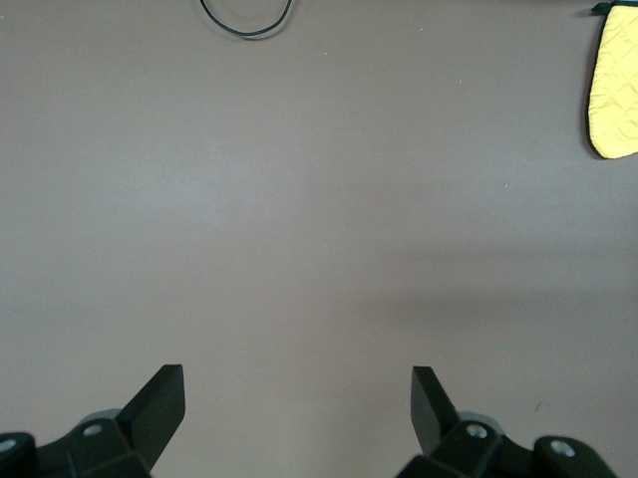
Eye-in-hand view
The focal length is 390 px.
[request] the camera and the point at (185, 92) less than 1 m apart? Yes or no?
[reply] yes
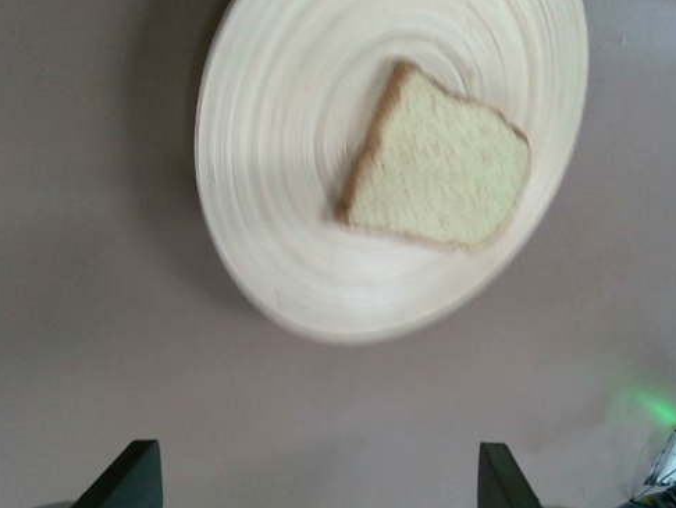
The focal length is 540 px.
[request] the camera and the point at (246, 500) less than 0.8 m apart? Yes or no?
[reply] yes
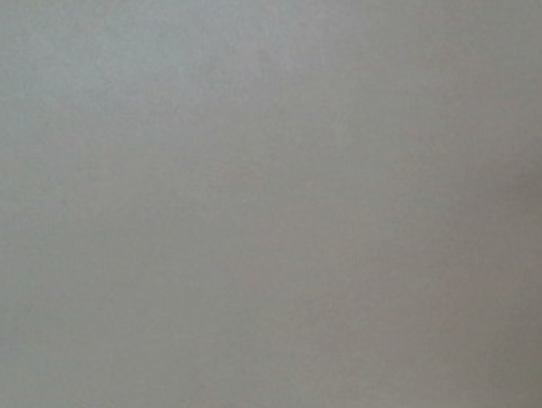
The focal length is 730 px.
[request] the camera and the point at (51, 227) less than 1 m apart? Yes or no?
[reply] yes
